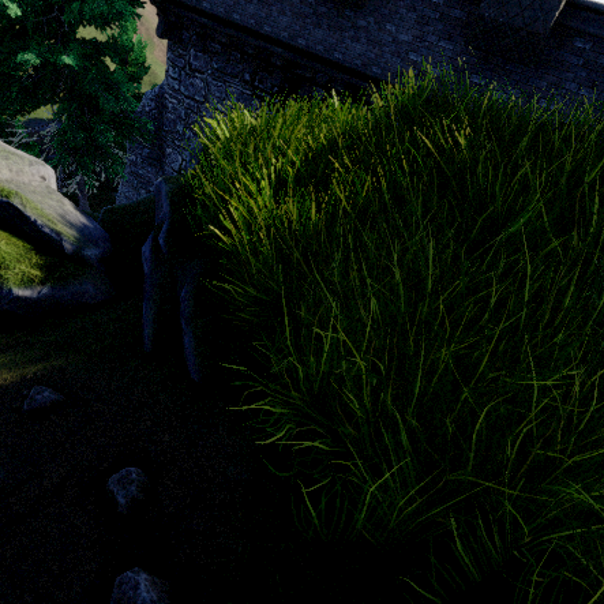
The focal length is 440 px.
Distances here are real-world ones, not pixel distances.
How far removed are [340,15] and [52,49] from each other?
7.48 m

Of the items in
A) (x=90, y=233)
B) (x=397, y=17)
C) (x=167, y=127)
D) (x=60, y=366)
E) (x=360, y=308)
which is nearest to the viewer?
(x=360, y=308)

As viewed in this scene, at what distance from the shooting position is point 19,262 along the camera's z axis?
4.36 meters

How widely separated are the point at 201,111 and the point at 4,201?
11021 mm

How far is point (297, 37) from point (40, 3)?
6.70 metres

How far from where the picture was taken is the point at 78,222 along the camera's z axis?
5374mm

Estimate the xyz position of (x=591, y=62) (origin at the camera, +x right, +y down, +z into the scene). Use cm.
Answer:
(559, -467, 809)

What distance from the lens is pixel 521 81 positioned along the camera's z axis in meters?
8.80

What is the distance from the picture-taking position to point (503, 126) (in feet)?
11.9

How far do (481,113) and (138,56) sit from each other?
25.8 metres

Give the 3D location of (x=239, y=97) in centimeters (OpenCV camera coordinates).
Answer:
(-199, -648, 1306)

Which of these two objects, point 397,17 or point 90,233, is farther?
point 397,17

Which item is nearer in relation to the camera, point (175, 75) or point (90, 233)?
point (90, 233)

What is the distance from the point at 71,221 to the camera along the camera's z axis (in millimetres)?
5237

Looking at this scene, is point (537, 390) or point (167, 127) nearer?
point (537, 390)

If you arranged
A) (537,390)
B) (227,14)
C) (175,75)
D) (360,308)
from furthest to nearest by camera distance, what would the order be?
(175,75)
(227,14)
(360,308)
(537,390)

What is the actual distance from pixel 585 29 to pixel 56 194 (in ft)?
31.5

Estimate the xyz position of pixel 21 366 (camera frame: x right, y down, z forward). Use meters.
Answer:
(-2.27, 0.50, 3.55)

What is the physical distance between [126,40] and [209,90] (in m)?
14.1

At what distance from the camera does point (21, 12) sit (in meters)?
9.70

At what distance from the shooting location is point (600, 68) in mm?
8072

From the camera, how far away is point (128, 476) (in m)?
2.22

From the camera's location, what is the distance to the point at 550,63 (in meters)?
8.40
